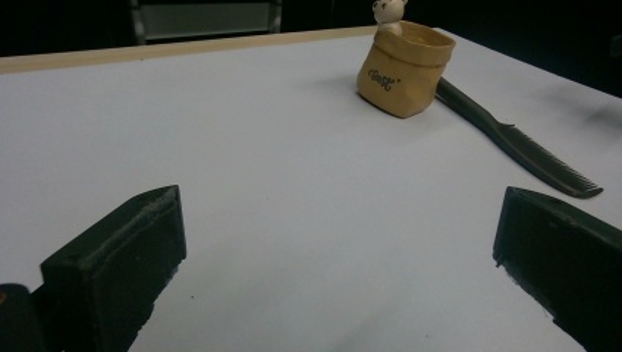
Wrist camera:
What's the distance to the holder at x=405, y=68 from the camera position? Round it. 12 in
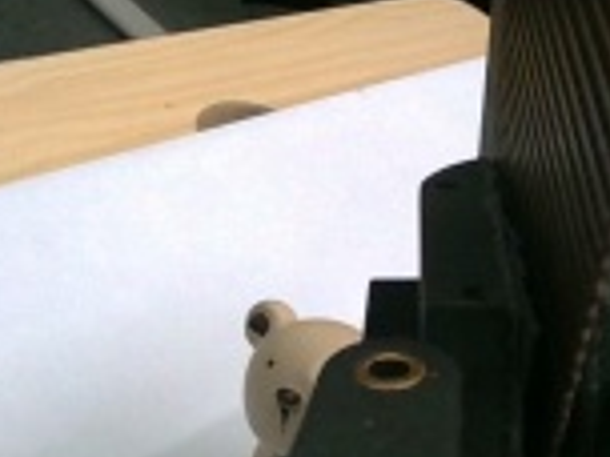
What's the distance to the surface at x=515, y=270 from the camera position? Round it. 3 in
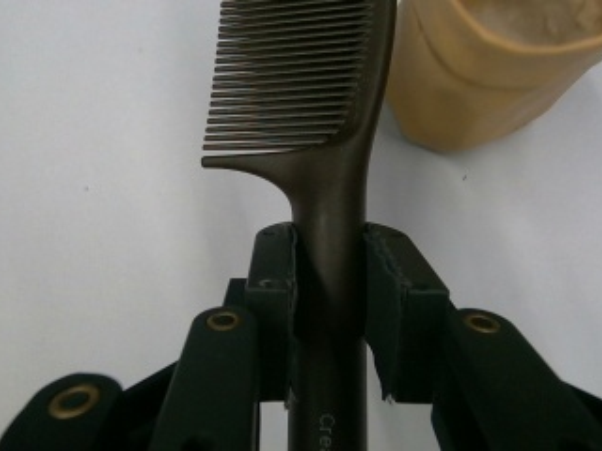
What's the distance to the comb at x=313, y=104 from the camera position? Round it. 4 in
